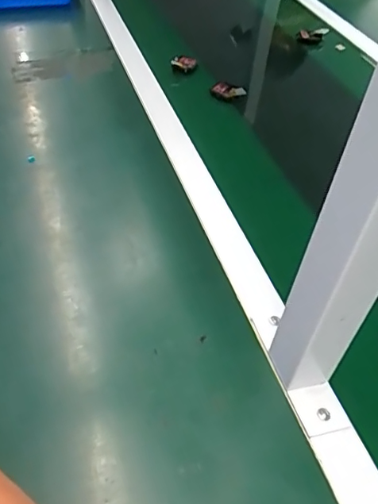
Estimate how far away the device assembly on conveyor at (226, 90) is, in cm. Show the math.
Edge pixels: (212, 86), (246, 95)
Actual size ≈ 5.6 cm
Size in the image = sqrt((246 - 212)^2 + (95 - 86)^2) = 35 px
Focal length ≈ 490 px
Distance = focal length * actual size / size in the image = 490 * 5.6 / 35 = 78.4 cm
